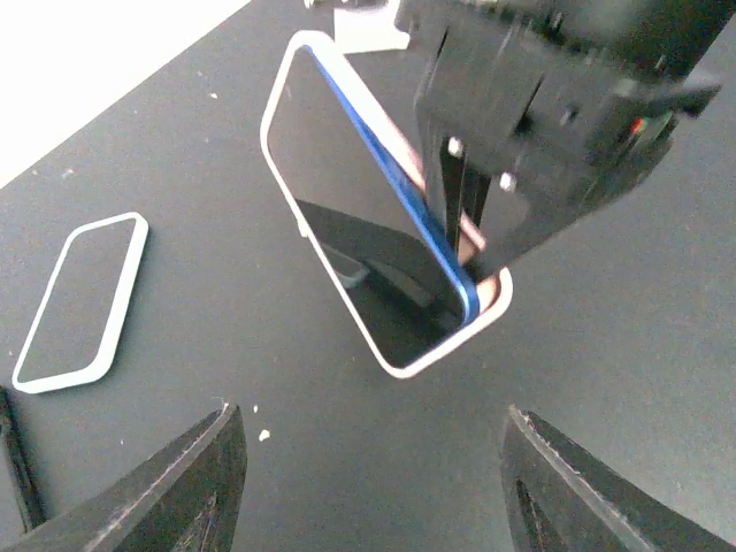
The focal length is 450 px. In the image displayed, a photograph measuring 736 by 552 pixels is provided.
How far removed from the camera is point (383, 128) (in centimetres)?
18.1

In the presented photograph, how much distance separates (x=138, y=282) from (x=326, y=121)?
0.240 m

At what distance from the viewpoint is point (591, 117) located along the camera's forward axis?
91mm

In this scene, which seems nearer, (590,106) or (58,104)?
(590,106)

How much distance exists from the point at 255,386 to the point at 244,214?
6.02 inches

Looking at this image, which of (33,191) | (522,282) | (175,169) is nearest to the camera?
(522,282)

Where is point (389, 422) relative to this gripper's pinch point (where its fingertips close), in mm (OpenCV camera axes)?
(10, 45, 149)

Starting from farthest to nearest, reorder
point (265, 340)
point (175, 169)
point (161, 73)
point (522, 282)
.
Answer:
point (161, 73) > point (175, 169) > point (265, 340) > point (522, 282)

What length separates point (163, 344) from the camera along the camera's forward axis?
0.317m

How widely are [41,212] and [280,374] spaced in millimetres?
350

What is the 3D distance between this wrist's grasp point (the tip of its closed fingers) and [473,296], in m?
0.083

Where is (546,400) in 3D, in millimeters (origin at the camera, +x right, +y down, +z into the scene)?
(91, 62, 230)

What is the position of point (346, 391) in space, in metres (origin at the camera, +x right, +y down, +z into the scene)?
(-0.013, 0.065, 0.261)

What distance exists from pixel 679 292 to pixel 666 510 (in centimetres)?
22.6

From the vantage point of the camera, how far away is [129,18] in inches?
20.62

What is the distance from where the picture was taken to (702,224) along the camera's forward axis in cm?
25.9

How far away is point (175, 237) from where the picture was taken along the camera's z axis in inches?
14.84

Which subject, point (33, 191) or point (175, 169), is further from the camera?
point (33, 191)

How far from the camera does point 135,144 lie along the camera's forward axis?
47.8 cm

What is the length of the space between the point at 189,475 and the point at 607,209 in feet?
0.941

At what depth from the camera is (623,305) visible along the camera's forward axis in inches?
9.69

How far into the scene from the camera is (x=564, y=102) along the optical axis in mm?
94

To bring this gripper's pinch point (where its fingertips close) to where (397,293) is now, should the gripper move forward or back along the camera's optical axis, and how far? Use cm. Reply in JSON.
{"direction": "forward", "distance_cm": 9.4}

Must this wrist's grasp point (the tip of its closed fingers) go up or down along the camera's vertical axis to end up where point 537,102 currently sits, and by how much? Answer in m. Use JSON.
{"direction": "up", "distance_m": 0.072}

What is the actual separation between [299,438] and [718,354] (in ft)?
0.720

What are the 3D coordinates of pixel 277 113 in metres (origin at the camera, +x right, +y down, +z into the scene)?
(-0.046, -0.084, 0.227)
